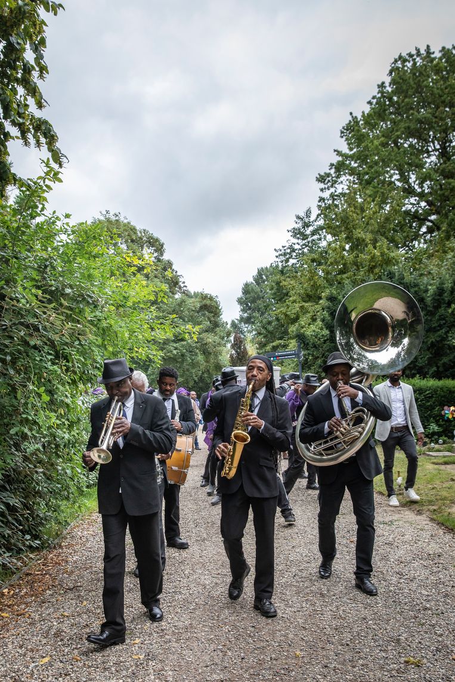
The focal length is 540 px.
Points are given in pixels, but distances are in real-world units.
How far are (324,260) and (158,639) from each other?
76.8 feet

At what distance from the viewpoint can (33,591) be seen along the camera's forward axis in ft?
17.1

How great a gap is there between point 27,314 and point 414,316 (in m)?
3.68

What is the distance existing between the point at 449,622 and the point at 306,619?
1.09 metres

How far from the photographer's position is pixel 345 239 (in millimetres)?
24094

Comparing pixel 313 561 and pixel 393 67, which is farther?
pixel 393 67

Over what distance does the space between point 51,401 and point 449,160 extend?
87.3ft

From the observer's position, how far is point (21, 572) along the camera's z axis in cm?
554

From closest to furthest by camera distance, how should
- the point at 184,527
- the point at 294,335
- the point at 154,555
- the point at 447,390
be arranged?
the point at 154,555
the point at 184,527
the point at 447,390
the point at 294,335

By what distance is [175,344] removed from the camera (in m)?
36.3

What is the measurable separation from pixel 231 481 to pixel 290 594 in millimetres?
1242

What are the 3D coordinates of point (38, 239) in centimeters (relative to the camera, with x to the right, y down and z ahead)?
(-200, -107, 566)

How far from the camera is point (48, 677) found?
11.7ft

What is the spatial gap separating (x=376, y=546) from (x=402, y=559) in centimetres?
50

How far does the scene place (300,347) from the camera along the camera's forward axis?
1969cm

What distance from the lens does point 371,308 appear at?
17.8 feet

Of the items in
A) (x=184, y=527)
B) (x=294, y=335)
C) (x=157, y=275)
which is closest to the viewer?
(x=184, y=527)

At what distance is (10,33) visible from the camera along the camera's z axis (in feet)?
16.5

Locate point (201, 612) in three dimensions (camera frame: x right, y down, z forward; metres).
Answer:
(-0.22, 2.27, 4.48)

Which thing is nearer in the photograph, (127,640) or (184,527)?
(127,640)

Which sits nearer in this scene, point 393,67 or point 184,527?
point 184,527

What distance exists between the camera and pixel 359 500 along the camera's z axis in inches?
195

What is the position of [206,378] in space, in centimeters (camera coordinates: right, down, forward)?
(-175, 312, 4488)
